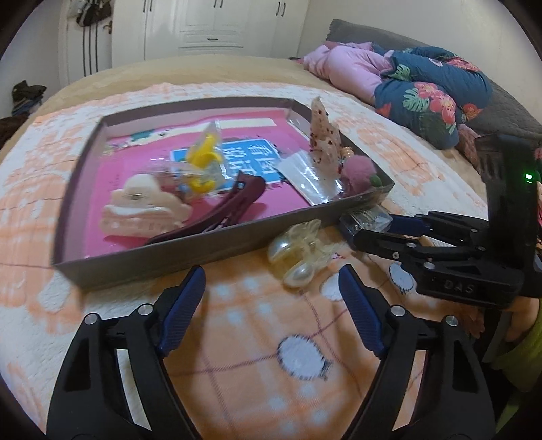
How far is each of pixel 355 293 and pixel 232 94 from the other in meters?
0.411

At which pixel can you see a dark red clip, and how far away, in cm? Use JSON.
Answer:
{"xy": [224, 213], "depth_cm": 13.5}

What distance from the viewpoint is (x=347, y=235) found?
17.1cm

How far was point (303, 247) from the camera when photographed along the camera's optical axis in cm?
13.2

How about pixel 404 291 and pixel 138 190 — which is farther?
pixel 404 291

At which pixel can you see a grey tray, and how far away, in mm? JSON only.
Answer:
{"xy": [163, 252], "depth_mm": 105}

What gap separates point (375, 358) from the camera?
10.1 cm

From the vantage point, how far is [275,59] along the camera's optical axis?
131.1cm

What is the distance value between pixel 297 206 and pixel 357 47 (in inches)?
67.70

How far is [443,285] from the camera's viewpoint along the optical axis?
3.30 inches

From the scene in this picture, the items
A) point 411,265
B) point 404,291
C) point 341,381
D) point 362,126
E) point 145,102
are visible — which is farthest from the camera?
point 362,126

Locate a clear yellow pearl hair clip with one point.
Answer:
(300, 250)

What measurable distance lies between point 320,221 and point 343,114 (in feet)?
1.228

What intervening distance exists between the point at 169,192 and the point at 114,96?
0.459 meters

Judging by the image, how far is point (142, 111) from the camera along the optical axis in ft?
0.712

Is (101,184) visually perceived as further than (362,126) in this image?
No

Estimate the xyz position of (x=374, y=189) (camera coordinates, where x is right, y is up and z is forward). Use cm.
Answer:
(9.6, 2.5, 17.5)

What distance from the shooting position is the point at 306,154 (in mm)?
217

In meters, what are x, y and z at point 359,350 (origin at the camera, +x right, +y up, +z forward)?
(0.057, -0.087, 0.106)

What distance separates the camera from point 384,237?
0.456ft
